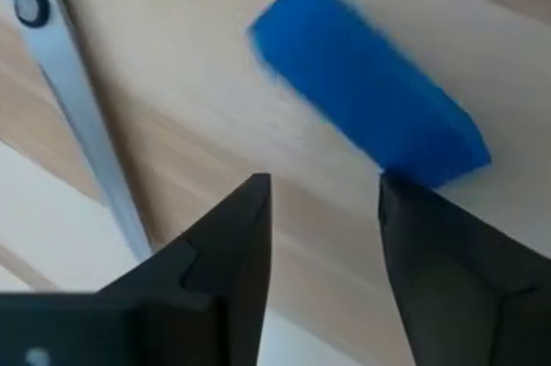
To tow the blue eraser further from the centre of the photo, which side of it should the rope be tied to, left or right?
Right.
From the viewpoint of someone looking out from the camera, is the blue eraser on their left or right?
Right.
